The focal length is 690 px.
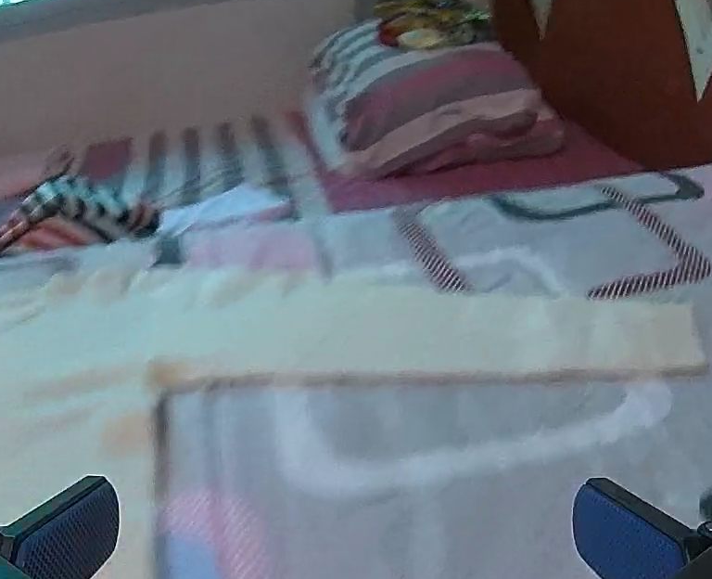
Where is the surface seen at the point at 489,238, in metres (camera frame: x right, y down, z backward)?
(0.123, -0.048, -0.633)

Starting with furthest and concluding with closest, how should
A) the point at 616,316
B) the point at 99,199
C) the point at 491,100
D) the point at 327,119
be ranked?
the point at 327,119, the point at 491,100, the point at 99,199, the point at 616,316

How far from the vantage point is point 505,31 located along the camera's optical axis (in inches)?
78.15

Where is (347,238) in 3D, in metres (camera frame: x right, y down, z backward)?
(-0.008, -0.048, -0.652)

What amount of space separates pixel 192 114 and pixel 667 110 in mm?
1386

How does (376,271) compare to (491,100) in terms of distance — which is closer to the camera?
(376,271)

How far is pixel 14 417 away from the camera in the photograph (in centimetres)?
42.5

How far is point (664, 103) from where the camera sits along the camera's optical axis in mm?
1328

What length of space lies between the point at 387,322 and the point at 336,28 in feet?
5.787

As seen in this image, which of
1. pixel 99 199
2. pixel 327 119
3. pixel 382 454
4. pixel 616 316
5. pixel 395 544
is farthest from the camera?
pixel 327 119

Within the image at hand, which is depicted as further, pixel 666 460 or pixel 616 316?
pixel 616 316

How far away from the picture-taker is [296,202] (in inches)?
56.82

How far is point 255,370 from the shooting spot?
46.7 cm

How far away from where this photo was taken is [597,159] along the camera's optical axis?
59.59 inches

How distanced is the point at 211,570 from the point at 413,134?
1295 millimetres

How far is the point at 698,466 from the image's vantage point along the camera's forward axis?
1.181 ft

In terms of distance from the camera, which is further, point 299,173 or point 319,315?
point 299,173

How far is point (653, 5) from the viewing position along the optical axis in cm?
128.6

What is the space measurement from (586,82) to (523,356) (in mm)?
1360

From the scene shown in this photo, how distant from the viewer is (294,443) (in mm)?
403

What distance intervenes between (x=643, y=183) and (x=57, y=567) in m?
0.759

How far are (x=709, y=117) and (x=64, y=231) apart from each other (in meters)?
1.187

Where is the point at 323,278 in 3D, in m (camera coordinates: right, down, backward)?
(-0.027, -0.009, -0.579)
